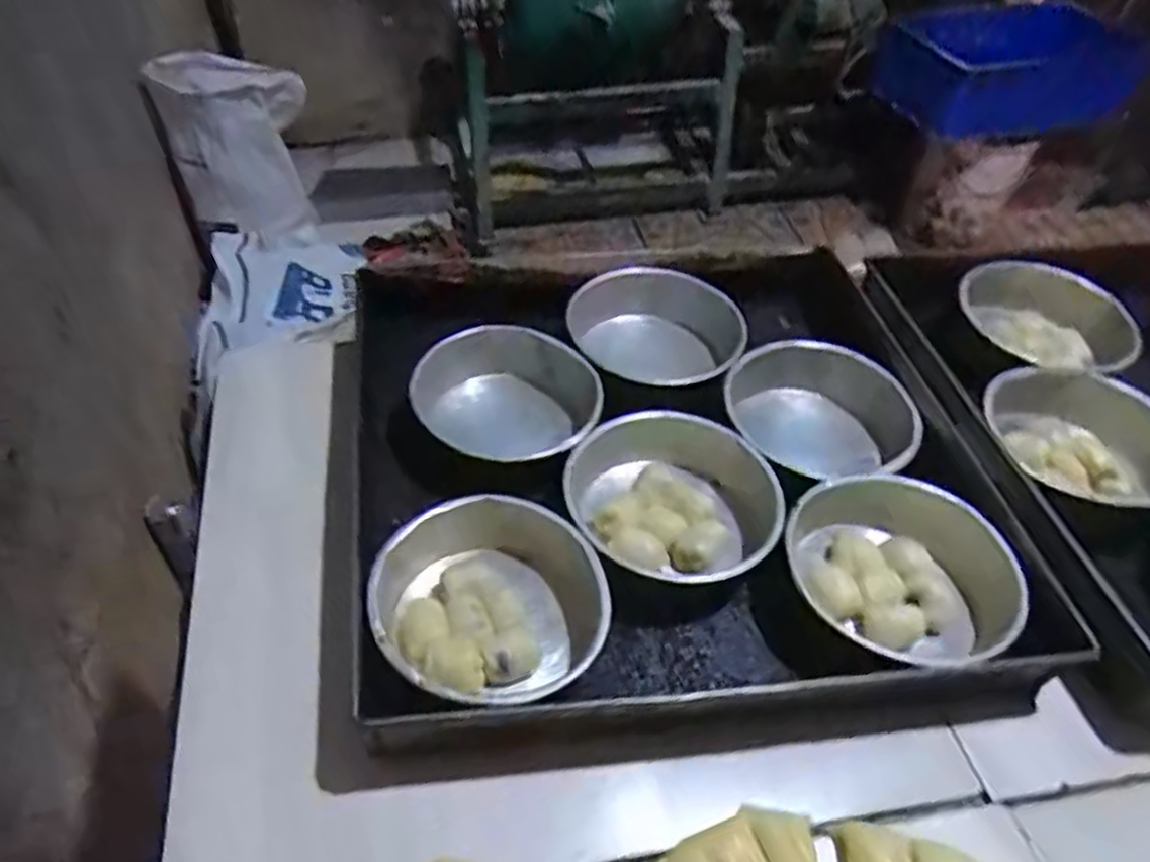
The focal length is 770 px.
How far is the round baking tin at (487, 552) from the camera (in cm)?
52.1
